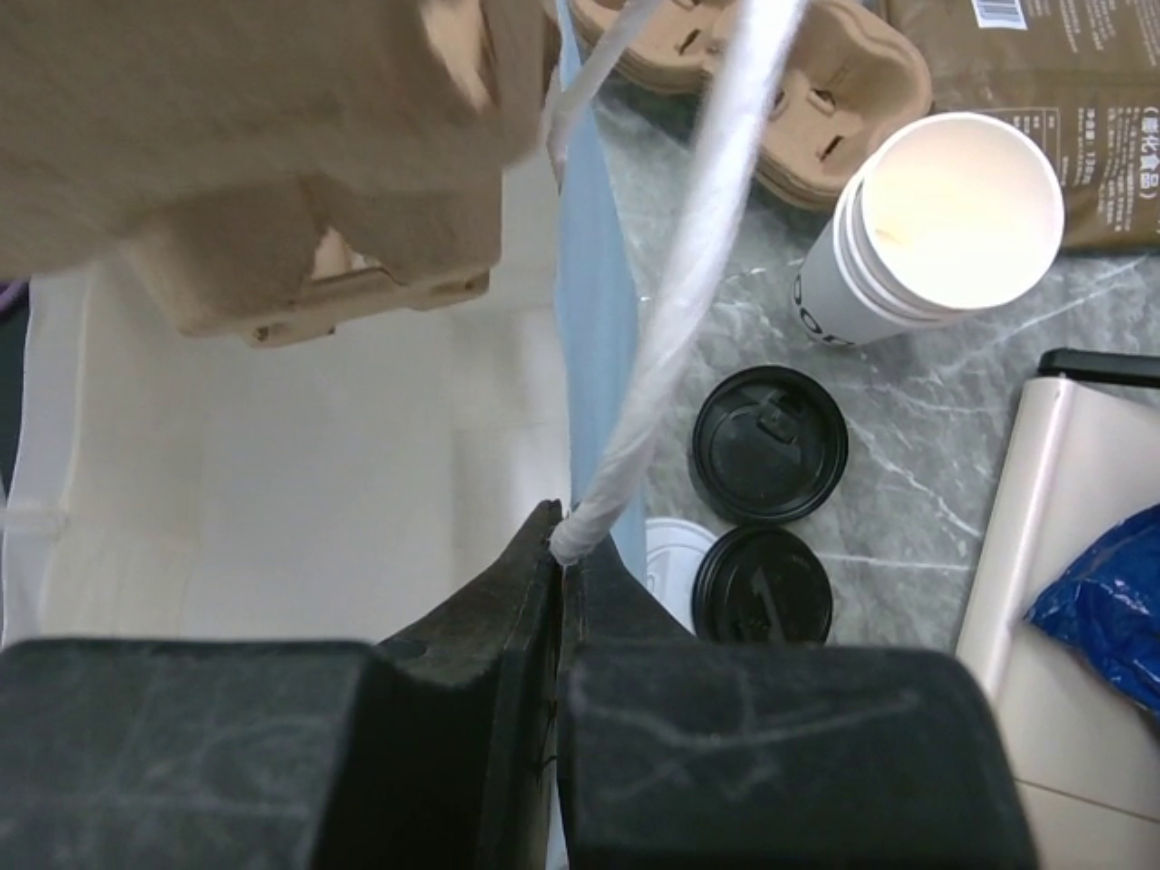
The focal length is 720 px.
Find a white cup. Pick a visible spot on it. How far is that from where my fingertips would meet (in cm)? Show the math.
Where the fingertips would meet: at (567, 519), depth ≈ 14.9 cm
White cup: at (945, 231), depth ≈ 31.3 cm
Forward = object depth − fingertip depth = 31.3 − 14.9 = 16.4 cm
Right of the fingertips ≈ 16.1 cm
Down from the fingertips ≈ -10.7 cm
Total distance = √(forward² + right² + down²) = √(16.4² + 16.1² + (-10.7)²) = 25.4 cm
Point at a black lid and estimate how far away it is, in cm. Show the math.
Pixel: (771, 443)
Opposite edges: (691, 444), (847, 444)
Size in pixels = 847 − 691 = 156 px
Real size ≈ 9.2 cm
Depth = focal length × real size ÷ size in pixels = 720 × 9.2 ÷ 156 = 42.5 cm
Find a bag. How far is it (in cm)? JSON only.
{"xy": [1064, 71], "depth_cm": 42.8}
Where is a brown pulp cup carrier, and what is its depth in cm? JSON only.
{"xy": [856, 82], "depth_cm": 41.6}
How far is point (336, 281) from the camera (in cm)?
13.6
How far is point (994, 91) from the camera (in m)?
0.421
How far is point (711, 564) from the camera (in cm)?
39.7
